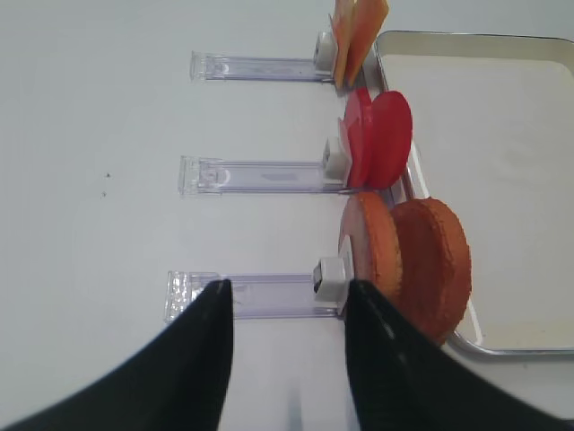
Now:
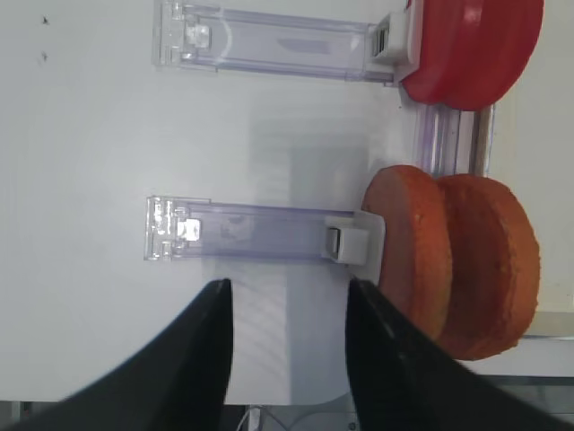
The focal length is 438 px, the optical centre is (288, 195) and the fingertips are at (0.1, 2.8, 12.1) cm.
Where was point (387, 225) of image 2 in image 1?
[352, 240]
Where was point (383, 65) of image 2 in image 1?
[334, 179]
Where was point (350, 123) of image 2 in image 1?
[318, 217]
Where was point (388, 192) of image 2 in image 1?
[348, 216]
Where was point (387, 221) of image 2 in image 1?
[352, 237]
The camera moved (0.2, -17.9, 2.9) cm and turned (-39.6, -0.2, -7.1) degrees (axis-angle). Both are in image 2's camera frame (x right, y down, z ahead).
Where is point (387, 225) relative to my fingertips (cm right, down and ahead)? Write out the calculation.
Same point in image 1: (352, 240)
Lens distortion: small
With the camera's turn undone = (352, 240) rotated by (39.6, 0.2, 7.1) degrees = (381, -86)
Shift in y = -86 - 225 = -311 px
Pixels from centre = -86 - 195 = -281 px
Depth = (focal length × move down - pixels from centre × move ahead) / shift = (438 × (-17.9) - (-281) × 2.9) / (-311) = (-7840.2 - (-814.9)) / (-311) = -7025.3 / (-311) = 22.6 cm
Right of the camera = (x - centre x) × depth / focal length = (387 - 288) × 22.6 / 438 = 5.1 cm
Down from the camera = (y - centre y) × depth / focal length = (225 - 195) × 22.6 / 438 = 1.5 cm
From the fingertips = (right, down, depth) - fingertips = (5.1, 1.5, 22.6) - (0.1, 2.8, 12.1) = (5.0, -1.3, 10.5) cm
Between the fingers? no
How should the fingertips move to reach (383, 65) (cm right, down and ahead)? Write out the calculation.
Same point in image 1: (334, 179)
Lens distortion: small
With the camera's turn undone = (334, 179) rotated by (39.6, 0.2, 7.1) degrees = (377, -185)
Shift in y = -185 - 65 = -250 px
Pixels from centre = -185 - 195 = -380 px
Depth = (focal length × move down - pixels from centre × move ahead) / shift = (438 × (-17.9) - (-380) × 2.9) / (-250) = (-7840.2 - (-1102)) / (-250) = -6738.2 / (-250) = 27.0 cm
Right of the camera = (x - centre x) × depth / focal length = (383 - 288) × 27.0 / 438 = 5.9 cm
Down from the camera = (y - centre y) × depth / focal length = (65 - 195) × 27.0 / 438 = -8.0 cm
From the fingertips = (right, down, depth) - fingertips = (5.9, -8.0, 27.0) - (0.1, 2.8, 12.1) = (5.8, -10.8, 14.9) cm
Between the fingers? no
